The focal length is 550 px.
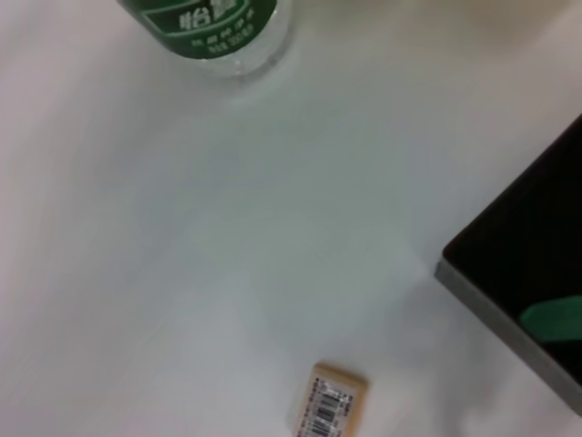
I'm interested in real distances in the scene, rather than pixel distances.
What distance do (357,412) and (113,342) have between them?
0.11 m

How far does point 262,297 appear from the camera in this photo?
233mm

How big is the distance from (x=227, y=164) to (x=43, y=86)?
0.10m

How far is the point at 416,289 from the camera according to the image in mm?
219

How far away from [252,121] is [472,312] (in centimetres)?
12.2

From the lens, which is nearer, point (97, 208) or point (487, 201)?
point (487, 201)

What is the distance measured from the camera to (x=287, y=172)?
0.24 m

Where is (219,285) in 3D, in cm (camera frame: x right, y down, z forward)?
(-3.3, 2.8, 23.7)

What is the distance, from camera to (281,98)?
24.2cm

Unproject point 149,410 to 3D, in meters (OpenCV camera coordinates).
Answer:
(-0.063, 0.081, 0.237)

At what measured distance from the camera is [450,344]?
21.3 centimetres

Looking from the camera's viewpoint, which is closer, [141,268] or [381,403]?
[381,403]

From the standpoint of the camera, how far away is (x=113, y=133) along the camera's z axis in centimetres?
25.9

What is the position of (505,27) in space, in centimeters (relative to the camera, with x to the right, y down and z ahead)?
(8.4, -7.7, 22.4)

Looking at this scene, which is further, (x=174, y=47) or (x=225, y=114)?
(x=225, y=114)

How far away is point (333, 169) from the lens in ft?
0.76

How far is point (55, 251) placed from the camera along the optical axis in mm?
258

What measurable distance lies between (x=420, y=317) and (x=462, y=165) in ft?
0.21

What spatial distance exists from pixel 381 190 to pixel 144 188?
0.353 feet

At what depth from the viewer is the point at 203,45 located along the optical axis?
208 mm

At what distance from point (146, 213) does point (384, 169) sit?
0.354 feet
